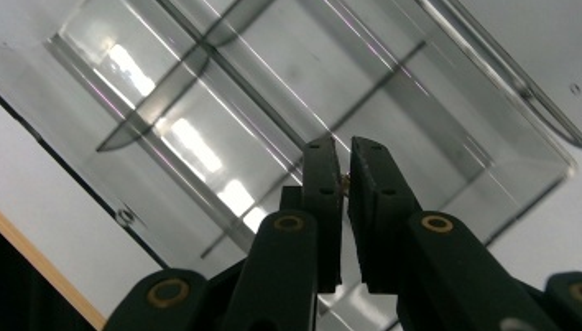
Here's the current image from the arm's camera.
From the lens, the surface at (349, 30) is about 15 cm away.
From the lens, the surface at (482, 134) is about 15 cm away.
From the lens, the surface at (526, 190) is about 15 cm away.
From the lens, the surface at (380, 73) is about 15 cm away.
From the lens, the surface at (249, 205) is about 17 cm away.
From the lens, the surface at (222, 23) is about 15 cm away.
